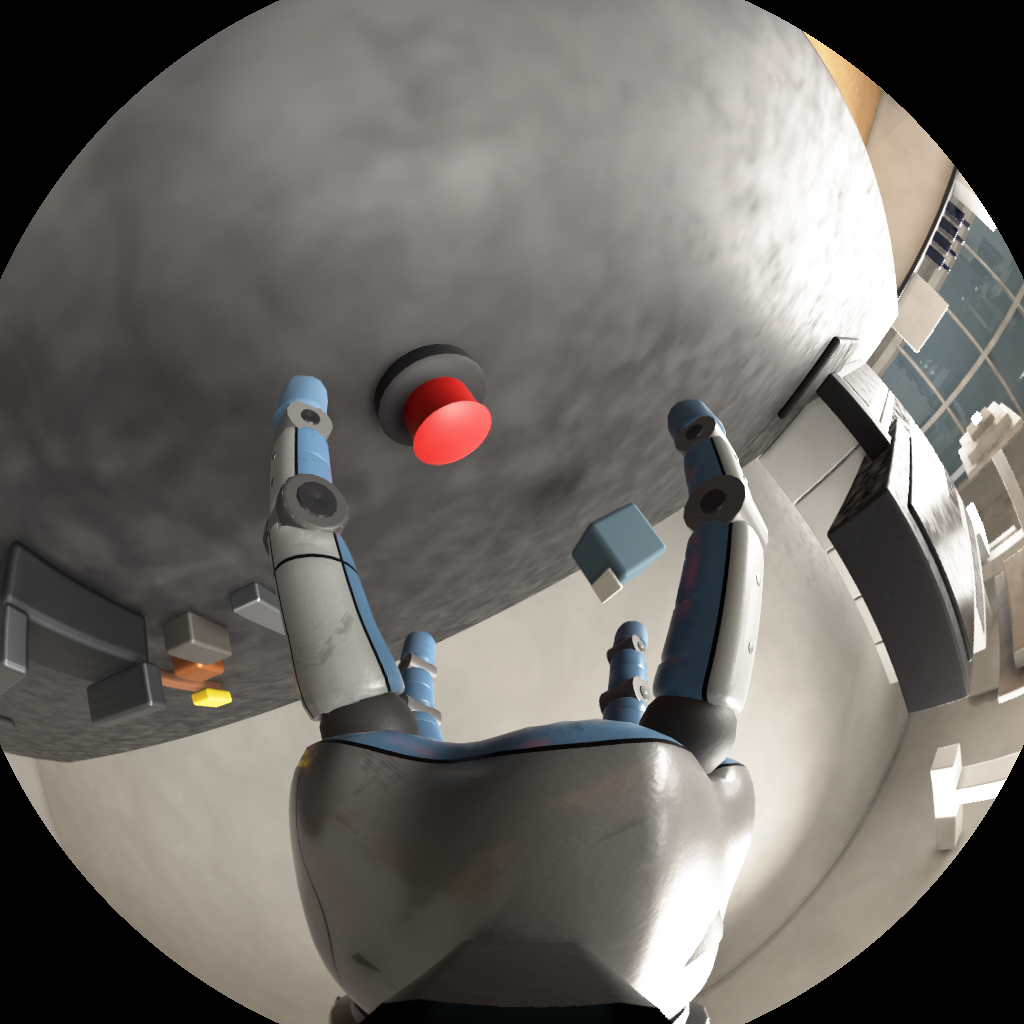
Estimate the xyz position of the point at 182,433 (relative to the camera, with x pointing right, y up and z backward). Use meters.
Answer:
(-0.148, 0.035, -0.098)

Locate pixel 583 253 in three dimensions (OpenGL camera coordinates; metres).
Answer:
(0.036, 0.132, -0.135)

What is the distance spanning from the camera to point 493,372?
0.181 metres

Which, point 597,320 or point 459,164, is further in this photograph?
point 597,320

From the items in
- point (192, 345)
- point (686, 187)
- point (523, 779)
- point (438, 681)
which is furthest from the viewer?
point (438, 681)

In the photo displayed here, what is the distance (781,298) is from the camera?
24.8 centimetres

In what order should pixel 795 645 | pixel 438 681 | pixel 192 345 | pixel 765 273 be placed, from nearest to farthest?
pixel 192 345 < pixel 765 273 < pixel 438 681 < pixel 795 645

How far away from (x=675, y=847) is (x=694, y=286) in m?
0.287

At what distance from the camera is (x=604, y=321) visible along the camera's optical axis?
7.28 inches

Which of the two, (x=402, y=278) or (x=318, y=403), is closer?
(x=318, y=403)

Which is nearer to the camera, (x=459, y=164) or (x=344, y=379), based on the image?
(x=459, y=164)

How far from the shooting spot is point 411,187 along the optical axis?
0.255 ft

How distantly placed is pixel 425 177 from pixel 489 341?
0.092 metres

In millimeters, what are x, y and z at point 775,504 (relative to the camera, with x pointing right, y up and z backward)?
(1538, 44, -1564)

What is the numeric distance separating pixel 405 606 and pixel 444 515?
19.7 centimetres

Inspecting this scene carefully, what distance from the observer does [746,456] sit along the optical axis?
3.121 feet

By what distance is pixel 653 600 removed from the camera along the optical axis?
1221 millimetres

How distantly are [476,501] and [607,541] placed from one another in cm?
12.0

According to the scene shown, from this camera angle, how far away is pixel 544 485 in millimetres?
335

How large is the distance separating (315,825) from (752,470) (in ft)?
7.312

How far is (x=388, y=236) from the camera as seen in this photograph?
0.091 meters

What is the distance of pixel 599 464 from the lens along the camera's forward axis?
0.362 meters

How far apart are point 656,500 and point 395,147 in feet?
2.317
